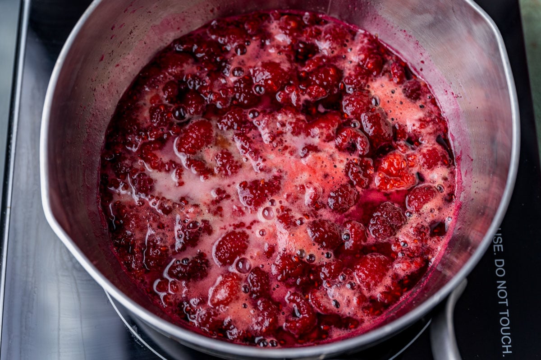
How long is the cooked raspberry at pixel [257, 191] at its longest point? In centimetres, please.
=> 2.0 centimetres
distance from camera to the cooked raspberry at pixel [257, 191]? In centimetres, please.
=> 31.2 centimetres
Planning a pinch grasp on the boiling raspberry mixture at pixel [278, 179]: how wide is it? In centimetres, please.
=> 16.5 centimetres
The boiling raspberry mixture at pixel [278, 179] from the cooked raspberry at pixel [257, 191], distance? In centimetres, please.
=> 1.2 centimetres
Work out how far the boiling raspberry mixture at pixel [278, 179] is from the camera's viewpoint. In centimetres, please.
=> 31.7 centimetres
